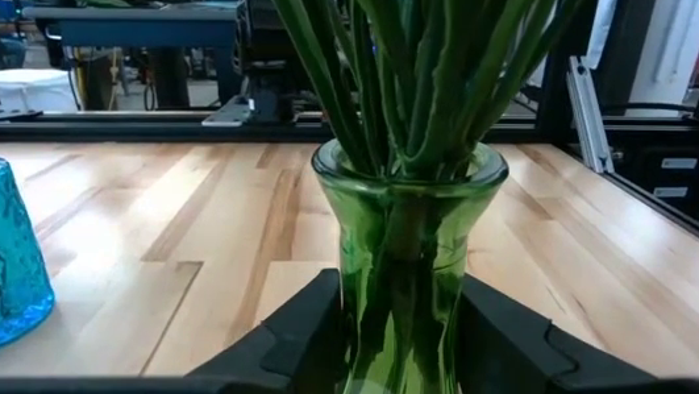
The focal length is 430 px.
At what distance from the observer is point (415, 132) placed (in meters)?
0.07

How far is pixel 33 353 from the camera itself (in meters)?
0.20

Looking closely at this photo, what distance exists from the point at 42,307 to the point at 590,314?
0.971 feet

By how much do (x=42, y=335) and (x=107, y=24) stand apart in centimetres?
79.7

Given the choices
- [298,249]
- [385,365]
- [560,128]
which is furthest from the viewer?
[560,128]

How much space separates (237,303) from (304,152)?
0.925ft

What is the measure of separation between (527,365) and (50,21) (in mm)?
1056

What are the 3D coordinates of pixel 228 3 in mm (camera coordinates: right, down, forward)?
(-240, -383, 859)

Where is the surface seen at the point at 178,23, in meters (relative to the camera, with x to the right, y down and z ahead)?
(-0.321, -0.325, 0.811)

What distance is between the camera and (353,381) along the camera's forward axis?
0.08 m

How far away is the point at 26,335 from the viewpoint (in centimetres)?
21.3

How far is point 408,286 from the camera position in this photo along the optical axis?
75 mm

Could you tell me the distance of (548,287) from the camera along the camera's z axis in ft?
0.83

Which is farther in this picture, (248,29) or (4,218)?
(248,29)

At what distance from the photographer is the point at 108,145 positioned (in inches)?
20.34

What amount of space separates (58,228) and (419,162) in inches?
13.51

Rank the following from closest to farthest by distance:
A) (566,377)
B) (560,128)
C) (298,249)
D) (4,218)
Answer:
(566,377), (4,218), (298,249), (560,128)

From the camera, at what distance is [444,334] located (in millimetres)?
80

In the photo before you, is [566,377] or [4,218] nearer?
[566,377]

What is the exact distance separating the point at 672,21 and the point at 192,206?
4.01 meters

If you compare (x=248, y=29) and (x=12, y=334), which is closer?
(x=12, y=334)

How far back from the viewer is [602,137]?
459mm

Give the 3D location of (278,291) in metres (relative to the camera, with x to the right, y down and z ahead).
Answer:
(-0.042, 0.056, 0.249)
